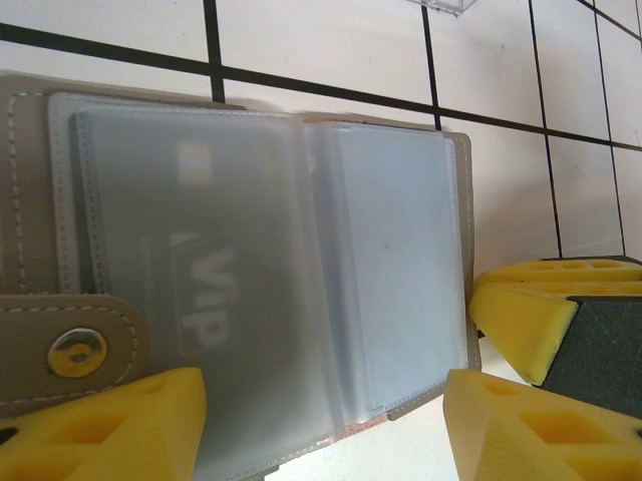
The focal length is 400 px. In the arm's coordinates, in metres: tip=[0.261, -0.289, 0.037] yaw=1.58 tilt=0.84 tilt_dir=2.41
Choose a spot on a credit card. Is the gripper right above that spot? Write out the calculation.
Credit card: at (191, 271)
Where the gripper would land: (283, 374)
Error right in the image ≈ -0.027 m
Error up in the image ≈ 0.027 m
Image right, in the arm's axes = (cos(yaw), sin(yaw)) = (cos(1.58), sin(1.58)) = (-0.009, 1.000)
Image up, in the arm's axes = (-sin(yaw), cos(yaw)) = (-1.000, -0.009)
Move = error right × image right + error up × image up = -0.027 × (-0.009, 1.000) + 0.027 × (-1.000, -0.009) = (-0.027, -0.027) m
Target = tip + move = (0.261, -0.289) + (-0.027, -0.027) = (0.234, -0.316) m
Distance to move = √((-0.027)² + (-0.027)²) = 0.038 m
Lined up (within 0.02 m)? 0.038 ≥ 0.02, so no
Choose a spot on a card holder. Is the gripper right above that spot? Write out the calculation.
Card holder: at (251, 251)
Where the gripper would land: (283, 374)
Error right in the image ≈ -0.011 m
Error up in the image ≈ 0.033 m
Image right, in the arm's axes = (cos(yaw), sin(yaw)) = (cos(1.58), sin(1.58)) = (-0.009, 1.000)
Image up, in the arm's axes = (-sin(yaw), cos(yaw)) = (-1.000, -0.009)
Move = error right × image right + error up × image up = -0.011 × (-0.009, 1.000) + 0.033 × (-1.000, -0.009) = (-0.033, -0.011) m
Target = tip + move = (0.261, -0.289) + (-0.033, -0.011) = (0.228, -0.300) m
Distance to move = √((-0.033)² + (-0.011)²) = 0.035 m
Lined up (within 0.02 m)? 0.035 ≥ 0.02, so no
